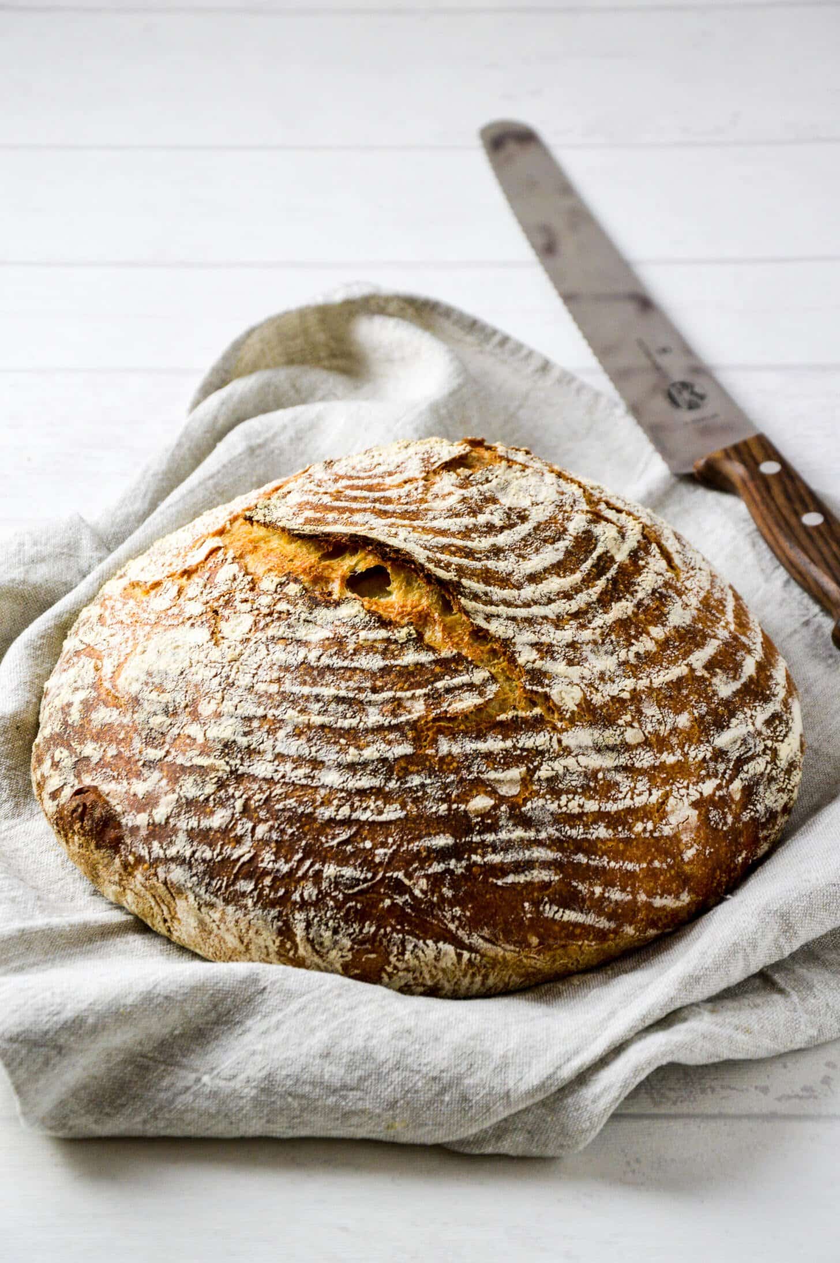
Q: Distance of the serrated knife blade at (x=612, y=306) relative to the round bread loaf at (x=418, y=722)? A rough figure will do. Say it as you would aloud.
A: Thirteen inches
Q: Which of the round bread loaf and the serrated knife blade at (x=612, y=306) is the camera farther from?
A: The serrated knife blade
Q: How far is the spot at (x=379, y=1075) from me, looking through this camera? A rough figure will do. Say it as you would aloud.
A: Twenty-one inches
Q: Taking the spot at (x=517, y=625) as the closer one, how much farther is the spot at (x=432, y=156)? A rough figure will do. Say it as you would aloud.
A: Sixteen inches
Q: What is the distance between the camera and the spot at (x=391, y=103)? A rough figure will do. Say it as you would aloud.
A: Forty inches
